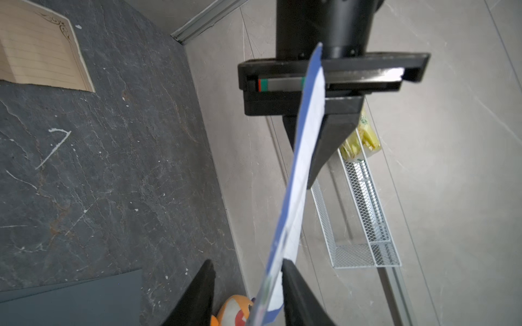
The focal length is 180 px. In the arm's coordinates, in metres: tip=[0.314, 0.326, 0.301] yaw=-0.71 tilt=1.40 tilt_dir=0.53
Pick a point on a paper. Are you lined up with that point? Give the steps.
Paper: at (40, 55)
Where the gripper would land, going straight down: (11, 301)
Gap right in the image ≈ -0.149 m (measured in the arm's xy plane; from this camera angle, the point appears right of the landing spot)
Gap up in the image ≈ 0.262 m
Image right, in the arm's axes = (cos(yaw), sin(yaw)) = (cos(-0.71), sin(-0.71)) = (0.758, -0.652)
Image up, in the arm's axes = (-sin(yaw), cos(yaw)) = (0.652, 0.758)
Move = gap right × image right + gap up × image up = -0.149 × (0.758, -0.652) + 0.262 × (0.652, 0.758) = (0.058, 0.296) m
Target = tip + move = (0.314, 0.326) + (0.058, 0.296) = (0.372, 0.622) m
Length of the move = √(0.058² + 0.296²) = 0.302 m
Lined up (within 0.02 m)? 0.302 ≥ 0.02, so no
